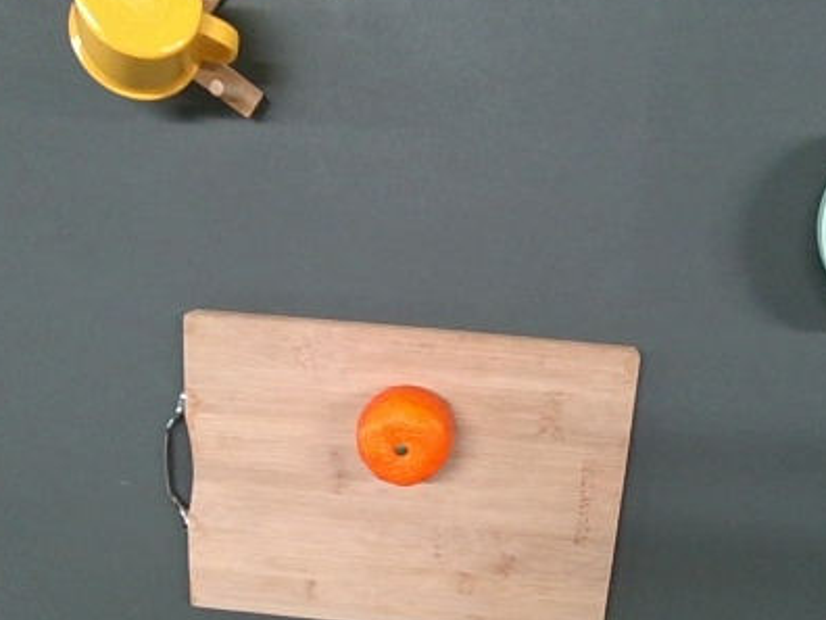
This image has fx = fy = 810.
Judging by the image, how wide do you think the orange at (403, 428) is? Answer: 7.2 centimeters
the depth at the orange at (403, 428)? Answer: 53.9 centimeters
